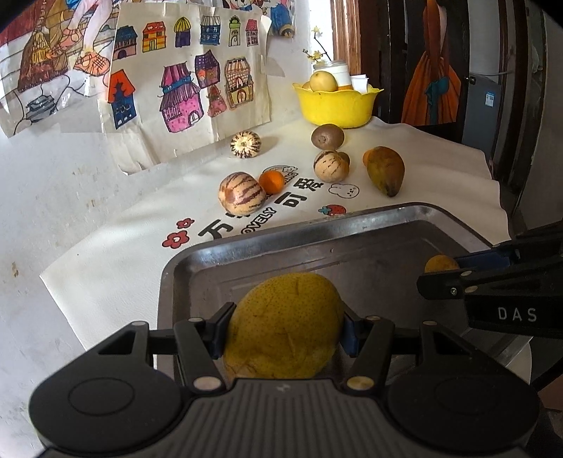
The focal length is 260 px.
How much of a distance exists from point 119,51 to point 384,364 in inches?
15.99

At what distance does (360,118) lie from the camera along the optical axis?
527mm

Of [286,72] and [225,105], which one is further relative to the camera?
[286,72]

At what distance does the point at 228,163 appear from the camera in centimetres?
42.5

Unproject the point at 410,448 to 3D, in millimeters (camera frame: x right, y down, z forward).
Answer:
(26, 41, 36)

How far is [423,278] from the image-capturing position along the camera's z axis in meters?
0.158

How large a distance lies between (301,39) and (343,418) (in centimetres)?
74.5

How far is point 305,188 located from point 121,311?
26.5 centimetres

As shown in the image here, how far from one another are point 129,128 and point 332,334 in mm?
363

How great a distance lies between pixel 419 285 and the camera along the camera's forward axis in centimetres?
16.3

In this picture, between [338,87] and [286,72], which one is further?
[286,72]

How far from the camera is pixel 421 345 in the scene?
0.079 m

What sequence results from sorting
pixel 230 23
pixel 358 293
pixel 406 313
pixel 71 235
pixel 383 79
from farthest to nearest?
1. pixel 383 79
2. pixel 230 23
3. pixel 71 235
4. pixel 358 293
5. pixel 406 313

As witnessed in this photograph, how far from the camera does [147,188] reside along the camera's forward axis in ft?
1.169

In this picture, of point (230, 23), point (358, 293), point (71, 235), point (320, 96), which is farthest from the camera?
point (320, 96)

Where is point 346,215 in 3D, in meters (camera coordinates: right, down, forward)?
(0.064, -0.031, 0.263)

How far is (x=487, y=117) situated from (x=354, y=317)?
2.075 m

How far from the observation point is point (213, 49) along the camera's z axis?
1.135 ft

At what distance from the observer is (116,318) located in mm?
189

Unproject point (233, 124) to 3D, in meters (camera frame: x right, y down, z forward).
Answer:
(-0.096, -0.229, 0.454)

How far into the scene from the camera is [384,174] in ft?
1.000

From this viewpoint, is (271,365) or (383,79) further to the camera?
(383,79)

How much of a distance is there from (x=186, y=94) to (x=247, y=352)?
15.78 inches
